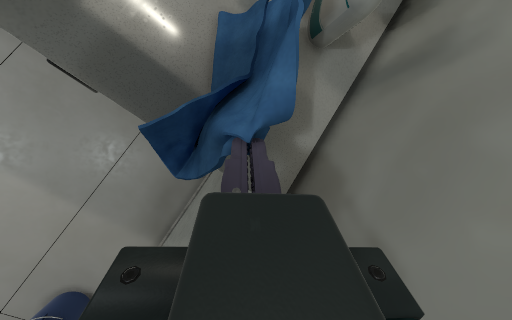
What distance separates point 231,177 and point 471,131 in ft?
0.790

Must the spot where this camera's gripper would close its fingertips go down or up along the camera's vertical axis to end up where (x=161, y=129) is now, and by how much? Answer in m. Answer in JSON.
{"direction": "up", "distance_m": 0.021}

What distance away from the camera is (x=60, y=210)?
986 millimetres

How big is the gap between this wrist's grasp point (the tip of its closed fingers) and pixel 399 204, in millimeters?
172

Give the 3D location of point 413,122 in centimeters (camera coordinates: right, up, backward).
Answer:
(19.9, 4.7, -25.5)

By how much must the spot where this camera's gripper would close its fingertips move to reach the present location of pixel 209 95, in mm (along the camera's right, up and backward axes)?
(-44, 60, -53)

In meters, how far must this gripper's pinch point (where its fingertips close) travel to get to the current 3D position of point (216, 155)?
0.037

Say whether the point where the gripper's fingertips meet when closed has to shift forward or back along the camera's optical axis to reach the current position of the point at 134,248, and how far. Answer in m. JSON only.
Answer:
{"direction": "back", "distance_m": 0.109}

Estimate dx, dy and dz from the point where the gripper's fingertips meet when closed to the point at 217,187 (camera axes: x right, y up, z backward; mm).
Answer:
(-159, -129, -700)

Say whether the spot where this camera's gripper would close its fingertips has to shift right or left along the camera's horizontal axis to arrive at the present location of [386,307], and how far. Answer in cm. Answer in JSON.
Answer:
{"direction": "right", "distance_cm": 3.9}

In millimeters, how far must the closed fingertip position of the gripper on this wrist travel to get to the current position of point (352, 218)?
168

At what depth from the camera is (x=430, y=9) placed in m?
0.368

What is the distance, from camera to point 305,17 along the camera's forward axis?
373mm

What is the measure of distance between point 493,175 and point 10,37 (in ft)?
5.188

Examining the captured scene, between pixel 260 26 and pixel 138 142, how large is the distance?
1.037 m

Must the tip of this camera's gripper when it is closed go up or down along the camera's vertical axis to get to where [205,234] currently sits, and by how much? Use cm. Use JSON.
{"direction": "down", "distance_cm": 2.5}

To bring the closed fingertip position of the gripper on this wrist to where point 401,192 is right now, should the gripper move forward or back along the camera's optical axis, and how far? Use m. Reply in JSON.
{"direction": "forward", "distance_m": 0.048}

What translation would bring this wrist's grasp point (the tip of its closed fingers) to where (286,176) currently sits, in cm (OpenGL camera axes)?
(6.3, -4.2, -20.7)

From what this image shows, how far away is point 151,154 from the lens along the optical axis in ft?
3.645

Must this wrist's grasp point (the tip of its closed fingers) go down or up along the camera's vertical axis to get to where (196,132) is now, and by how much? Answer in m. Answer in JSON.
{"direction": "up", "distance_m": 0.023}
